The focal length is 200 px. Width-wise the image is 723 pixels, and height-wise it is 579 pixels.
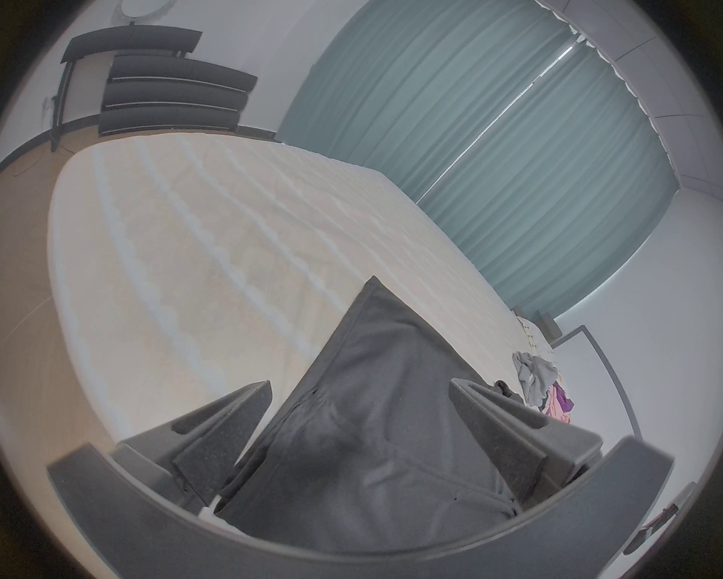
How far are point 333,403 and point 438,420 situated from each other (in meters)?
0.16

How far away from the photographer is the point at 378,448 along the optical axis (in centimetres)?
15.3

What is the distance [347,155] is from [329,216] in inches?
61.83

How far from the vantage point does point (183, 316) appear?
0.405 feet

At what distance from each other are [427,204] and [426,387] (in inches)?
60.52

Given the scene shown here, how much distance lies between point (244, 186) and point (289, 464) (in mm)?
351

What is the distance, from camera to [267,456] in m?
0.10

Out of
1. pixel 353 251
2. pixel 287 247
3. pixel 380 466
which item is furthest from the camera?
pixel 353 251

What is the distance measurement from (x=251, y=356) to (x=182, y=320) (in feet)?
0.21

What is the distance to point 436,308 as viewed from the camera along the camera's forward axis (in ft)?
1.35

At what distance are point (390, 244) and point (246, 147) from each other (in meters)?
0.41

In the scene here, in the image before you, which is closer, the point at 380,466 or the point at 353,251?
the point at 380,466

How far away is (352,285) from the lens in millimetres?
280

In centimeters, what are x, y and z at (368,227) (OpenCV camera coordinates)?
(1.6, -14.6, 44.3)

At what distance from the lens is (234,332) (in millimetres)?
146

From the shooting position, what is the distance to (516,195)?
1150 mm

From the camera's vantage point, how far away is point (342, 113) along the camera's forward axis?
1.36 meters

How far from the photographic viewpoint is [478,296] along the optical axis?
75.2 cm

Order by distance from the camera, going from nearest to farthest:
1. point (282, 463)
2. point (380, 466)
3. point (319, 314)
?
point (282, 463)
point (380, 466)
point (319, 314)

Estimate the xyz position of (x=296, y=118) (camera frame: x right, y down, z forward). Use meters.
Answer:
(-0.655, -1.728, 1.528)

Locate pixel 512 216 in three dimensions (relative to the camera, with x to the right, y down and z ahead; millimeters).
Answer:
(1180, -572, 1234)

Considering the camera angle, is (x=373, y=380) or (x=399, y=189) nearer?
(x=373, y=380)

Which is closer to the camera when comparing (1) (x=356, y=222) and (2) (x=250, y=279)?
(2) (x=250, y=279)
